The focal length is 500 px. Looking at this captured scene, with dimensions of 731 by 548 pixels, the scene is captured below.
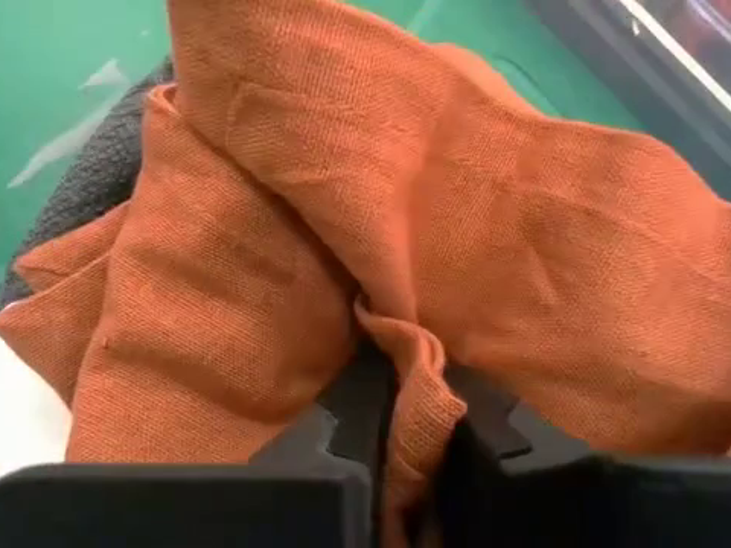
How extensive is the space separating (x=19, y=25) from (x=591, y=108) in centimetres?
24.6

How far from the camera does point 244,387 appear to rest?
0.309ft

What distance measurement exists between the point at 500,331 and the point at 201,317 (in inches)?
2.27

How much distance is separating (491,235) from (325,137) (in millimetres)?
38

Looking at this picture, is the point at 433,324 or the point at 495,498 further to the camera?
the point at 433,324

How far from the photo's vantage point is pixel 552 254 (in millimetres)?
98

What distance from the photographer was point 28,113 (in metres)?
0.20

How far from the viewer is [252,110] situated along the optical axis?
0.09 meters

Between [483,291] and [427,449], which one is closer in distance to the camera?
[427,449]

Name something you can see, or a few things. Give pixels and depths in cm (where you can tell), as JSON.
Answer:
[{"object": "dark grey towel", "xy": [87, 183], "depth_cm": 12.4}, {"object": "rust-orange towel", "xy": [498, 229], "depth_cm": 9.9}, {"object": "orange towel", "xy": [410, 373]}]

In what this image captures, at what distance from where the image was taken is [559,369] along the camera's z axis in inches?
3.82

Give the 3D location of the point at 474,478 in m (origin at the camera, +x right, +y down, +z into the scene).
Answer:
(0.015, 0.028, 0.069)

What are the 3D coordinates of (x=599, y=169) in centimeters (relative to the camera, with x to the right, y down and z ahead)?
(4.6, -2.0, 9.9)

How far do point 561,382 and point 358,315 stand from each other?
0.04m

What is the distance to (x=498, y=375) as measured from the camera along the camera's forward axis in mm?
98

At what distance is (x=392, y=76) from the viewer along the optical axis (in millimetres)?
91

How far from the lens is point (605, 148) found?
100 mm
